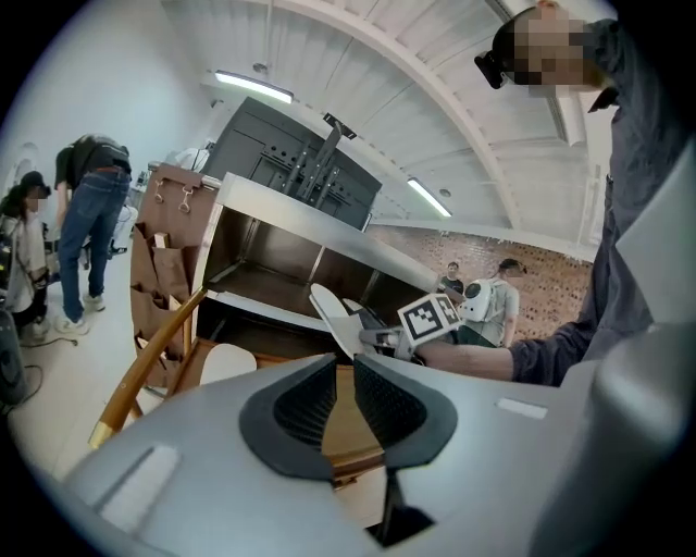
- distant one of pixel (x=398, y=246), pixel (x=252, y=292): pixel (x=398, y=246)
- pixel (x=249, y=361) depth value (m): 0.34
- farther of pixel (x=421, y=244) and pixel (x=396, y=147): pixel (x=421, y=244)
